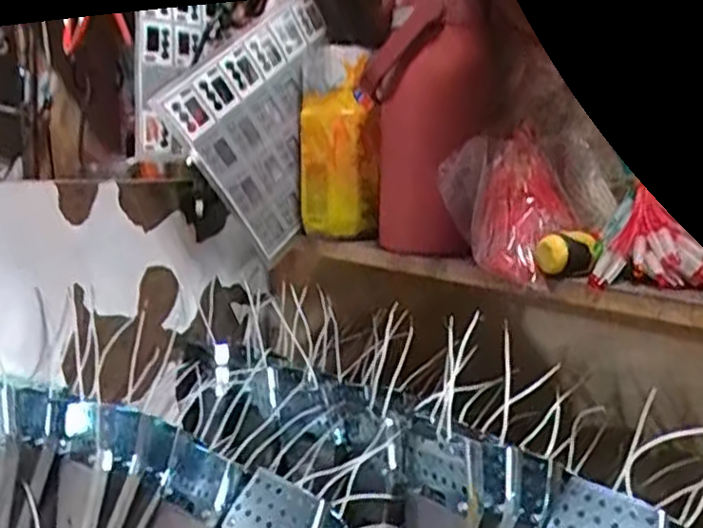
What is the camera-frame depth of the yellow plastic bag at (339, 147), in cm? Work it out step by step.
Edge pixels: (345, 63), (344, 239)
Physical span across the line of sight ≈ 15.7 cm
Span in pixels = √((345 − 344)² + (239 − 63)²) = 176 px
Focal length ≈ 730 px
Depth = focal length × physical span / span in pixels = 730 × 15.7 / 176 = 65.1 cm
